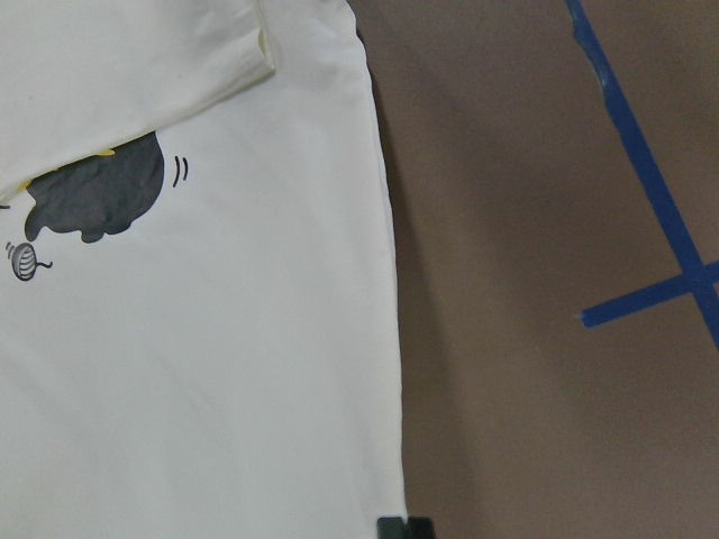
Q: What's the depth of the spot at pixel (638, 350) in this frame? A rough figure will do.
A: Roughly 259 millimeters.
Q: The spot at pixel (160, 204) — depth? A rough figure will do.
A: Roughly 322 millimeters.
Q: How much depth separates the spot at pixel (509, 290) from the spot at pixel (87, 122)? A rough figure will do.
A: Roughly 69 millimeters.
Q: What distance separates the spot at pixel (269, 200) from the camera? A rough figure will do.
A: Roughly 301 millimeters.
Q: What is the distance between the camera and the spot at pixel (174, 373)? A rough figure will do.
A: Roughly 316 millimeters.
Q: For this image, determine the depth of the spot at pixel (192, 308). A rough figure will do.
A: Roughly 312 millimeters.
